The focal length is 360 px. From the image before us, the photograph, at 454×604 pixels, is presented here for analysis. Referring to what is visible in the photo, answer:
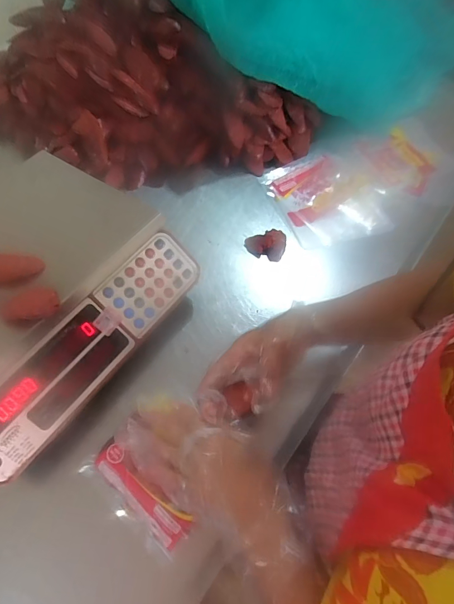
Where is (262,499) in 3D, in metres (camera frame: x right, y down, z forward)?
(0.032, 0.181, 0.325)

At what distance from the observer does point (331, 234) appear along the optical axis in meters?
0.627

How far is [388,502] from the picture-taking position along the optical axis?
0.225 meters

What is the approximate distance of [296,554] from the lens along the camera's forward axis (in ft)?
0.948

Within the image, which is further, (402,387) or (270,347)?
(270,347)

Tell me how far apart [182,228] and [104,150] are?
0.200 metres

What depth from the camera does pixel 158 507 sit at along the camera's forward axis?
1.239ft

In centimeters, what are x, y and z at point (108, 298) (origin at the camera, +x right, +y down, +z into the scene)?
(-14.7, -0.4, 44.0)

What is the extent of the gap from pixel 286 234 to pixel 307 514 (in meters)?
0.425

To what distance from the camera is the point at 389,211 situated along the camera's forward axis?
641 millimetres

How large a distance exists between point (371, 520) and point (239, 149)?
628mm

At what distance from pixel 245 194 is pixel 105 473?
49.2cm

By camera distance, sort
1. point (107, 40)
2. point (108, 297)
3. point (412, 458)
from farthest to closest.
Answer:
point (107, 40) → point (108, 297) → point (412, 458)

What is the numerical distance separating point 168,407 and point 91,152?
0.482 meters

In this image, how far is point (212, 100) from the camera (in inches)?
24.69

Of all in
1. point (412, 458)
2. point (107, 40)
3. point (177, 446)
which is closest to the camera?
point (412, 458)

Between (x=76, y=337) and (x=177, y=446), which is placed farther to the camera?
(x=76, y=337)

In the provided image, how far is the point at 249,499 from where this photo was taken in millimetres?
322

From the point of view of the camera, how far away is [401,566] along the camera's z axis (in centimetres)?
19.4

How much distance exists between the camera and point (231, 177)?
0.681 metres

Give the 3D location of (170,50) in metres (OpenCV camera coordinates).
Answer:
(-0.092, -0.411, 0.592)

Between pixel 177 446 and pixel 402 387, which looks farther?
pixel 177 446

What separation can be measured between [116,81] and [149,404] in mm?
525
